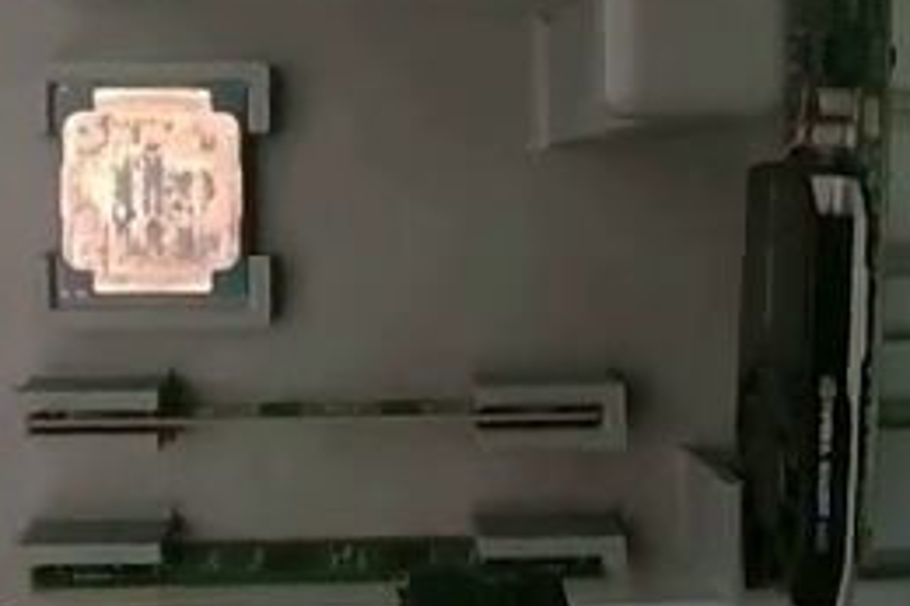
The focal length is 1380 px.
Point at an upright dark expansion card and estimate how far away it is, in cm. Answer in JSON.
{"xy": [810, 352], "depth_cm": 27.7}
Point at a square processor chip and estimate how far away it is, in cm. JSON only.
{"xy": [145, 183], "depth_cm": 33.0}
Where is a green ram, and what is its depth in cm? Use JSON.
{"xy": [320, 555], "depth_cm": 34.5}
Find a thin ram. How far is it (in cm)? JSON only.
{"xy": [320, 411], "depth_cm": 34.1}
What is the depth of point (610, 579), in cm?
32.6
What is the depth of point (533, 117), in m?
0.346
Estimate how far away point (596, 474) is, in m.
0.345
